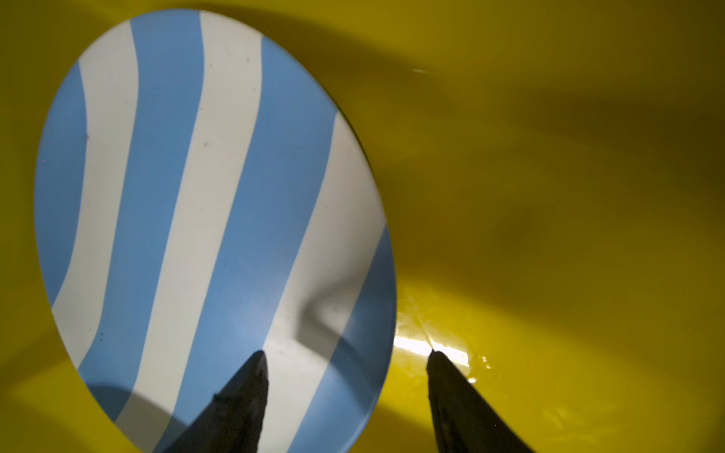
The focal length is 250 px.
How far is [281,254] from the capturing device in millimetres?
104

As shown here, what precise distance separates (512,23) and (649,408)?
16.0cm

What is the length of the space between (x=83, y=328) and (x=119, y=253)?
5.8 centimetres

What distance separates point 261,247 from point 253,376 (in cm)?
4.5

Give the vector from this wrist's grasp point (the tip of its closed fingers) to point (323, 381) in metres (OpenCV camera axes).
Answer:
(-0.009, 0.011, 0.009)

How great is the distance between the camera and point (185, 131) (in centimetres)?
11.1

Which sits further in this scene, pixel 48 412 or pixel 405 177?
pixel 48 412

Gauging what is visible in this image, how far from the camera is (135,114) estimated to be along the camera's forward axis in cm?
11.8

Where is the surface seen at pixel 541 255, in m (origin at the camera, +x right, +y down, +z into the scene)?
(0.084, 0.014, 0.111)

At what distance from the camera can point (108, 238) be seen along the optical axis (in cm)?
13.5

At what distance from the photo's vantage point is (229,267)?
113 mm

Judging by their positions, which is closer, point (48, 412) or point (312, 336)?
point (312, 336)

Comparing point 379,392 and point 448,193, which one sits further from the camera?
point 448,193

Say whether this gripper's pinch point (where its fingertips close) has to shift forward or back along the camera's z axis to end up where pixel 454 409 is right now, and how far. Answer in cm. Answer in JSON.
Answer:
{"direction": "back", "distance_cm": 2.2}

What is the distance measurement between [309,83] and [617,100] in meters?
0.117

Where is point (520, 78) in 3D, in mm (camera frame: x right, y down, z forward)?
(70, -55, 104)

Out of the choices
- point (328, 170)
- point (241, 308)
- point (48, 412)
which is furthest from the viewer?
point (48, 412)

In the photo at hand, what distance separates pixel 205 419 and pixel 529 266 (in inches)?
5.14

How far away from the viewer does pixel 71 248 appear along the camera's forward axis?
14.4 cm

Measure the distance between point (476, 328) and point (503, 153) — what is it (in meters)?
0.078

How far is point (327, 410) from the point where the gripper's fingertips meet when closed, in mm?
25

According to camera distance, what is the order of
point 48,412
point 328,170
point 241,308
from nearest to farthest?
point 328,170, point 241,308, point 48,412

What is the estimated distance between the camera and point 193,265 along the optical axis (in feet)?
0.392

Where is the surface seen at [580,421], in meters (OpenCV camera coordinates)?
(0.105, 0.085, 0.115)

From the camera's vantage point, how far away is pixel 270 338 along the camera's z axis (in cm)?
11.1

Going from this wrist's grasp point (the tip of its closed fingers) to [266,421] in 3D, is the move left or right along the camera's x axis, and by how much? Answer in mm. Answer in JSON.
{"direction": "left", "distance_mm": 26}

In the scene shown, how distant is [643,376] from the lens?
0.346 feet
